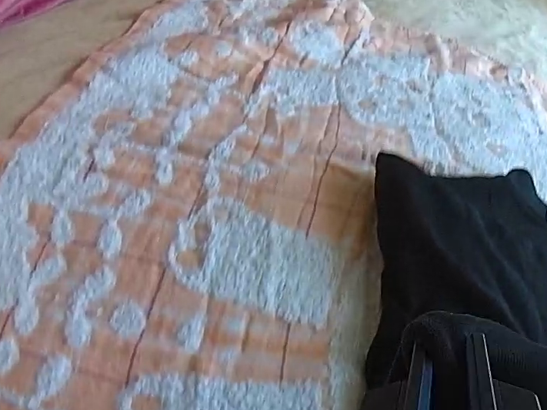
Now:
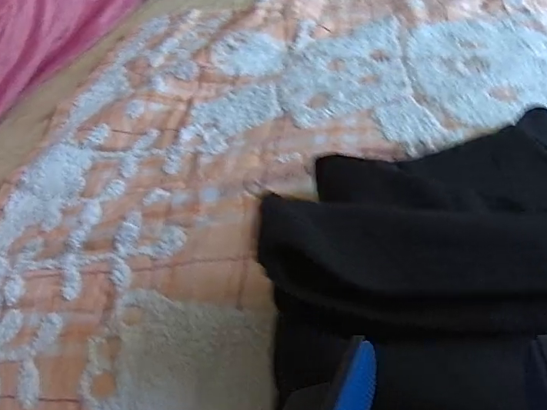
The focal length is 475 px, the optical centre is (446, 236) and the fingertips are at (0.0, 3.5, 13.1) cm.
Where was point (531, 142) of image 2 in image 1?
[514, 192]
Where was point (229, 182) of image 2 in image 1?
[306, 143]
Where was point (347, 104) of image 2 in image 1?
[387, 116]
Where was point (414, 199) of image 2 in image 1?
[444, 205]
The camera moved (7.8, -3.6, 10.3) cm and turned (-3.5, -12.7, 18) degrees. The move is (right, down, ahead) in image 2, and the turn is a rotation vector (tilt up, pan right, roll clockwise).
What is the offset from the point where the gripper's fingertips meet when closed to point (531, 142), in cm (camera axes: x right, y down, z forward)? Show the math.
Same point in image 1: (514, 192)
Lens distortion: small
Corrected for the turn = (514, 192) rotated by (3.5, 12.7, -18) degrees = (603, 122)
Shift in x = 603 - 531 = 72 px
Pixels from centre = 603 - 446 = 157 px
Depth = (focal length * move right - pixels from centre * move ahead) / shift = (475 * 7.8 - 157 * 10.3) / 72 = (3705 - 1617.1) / 72 = 2087.9 / 72 = 29.0 cm
Right of the camera ~ 5.3 cm
Down from the camera ~ -5.9 cm
From the fingertips = (right, down, depth) - fingertips = (5.3, -5.9, 29.0) - (0.0, 3.5, 13.1) = (5.3, -9.4, 15.9) cm
Between the fingers? no
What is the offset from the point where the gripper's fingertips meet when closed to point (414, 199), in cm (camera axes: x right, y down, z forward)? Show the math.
Same point in image 1: (444, 205)
Lens distortion: small
Corrected for the turn = (444, 205) rotated by (3.5, 12.7, -18) degrees = (535, 161)
Shift in x = 535 - 414 = 121 px
Pixels from centre = 535 - 446 = 89 px
Depth = (focal length * move right - pixels from centre * move ahead) / shift = (475 * 7.8 - 89 * 10.3) / 121 = (3705 - 916.7) / 121 = 2788.3 / 121 = 23.0 cm
Right of the camera = (x - centre x) * depth / focal length = (414 - 446) * 23.0 / 475 = -1.5 cm
Down from the camera = (y - centre y) * depth / focal length = (199 - 236) * 23.0 / 475 = -1.8 cm
From the fingertips = (right, down, depth) - fingertips = (-1.5, -1.8, 23.0) - (0.0, 3.5, 13.1) = (-1.5, -5.3, 9.9) cm
Between the fingers? no
